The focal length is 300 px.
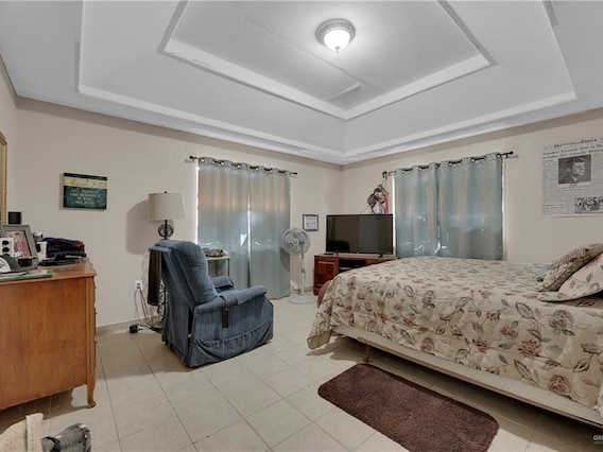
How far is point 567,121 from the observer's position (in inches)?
124

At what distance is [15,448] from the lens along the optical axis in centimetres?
62

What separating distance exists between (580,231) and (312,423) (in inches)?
130

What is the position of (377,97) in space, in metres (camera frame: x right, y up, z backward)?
(0.87, 1.47, -3.43)

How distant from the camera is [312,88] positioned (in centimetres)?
323

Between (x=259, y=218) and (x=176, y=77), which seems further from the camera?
(x=259, y=218)

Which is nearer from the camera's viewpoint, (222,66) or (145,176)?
(222,66)

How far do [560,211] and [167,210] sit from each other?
420cm

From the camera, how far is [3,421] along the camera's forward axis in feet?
6.06

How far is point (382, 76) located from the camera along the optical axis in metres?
2.97

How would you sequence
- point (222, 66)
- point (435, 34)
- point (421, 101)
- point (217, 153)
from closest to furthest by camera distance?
point (435, 34) → point (222, 66) → point (421, 101) → point (217, 153)

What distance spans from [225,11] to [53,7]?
38.3 inches

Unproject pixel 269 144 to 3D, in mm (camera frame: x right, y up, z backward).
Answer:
(-453, 1164, -4391)

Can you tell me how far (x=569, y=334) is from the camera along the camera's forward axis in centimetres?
150

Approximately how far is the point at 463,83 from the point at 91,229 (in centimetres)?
400

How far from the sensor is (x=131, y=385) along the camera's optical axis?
2.21 meters

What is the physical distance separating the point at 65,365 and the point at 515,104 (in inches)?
173

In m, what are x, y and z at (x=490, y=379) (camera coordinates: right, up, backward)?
(1.16, -0.94, -1.81)

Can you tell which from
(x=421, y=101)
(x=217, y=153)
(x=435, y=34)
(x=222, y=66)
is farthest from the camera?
(x=217, y=153)

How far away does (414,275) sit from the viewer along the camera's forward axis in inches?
100

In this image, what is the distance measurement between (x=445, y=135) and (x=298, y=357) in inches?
127

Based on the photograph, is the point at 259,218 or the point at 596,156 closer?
the point at 596,156

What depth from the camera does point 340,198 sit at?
220 inches
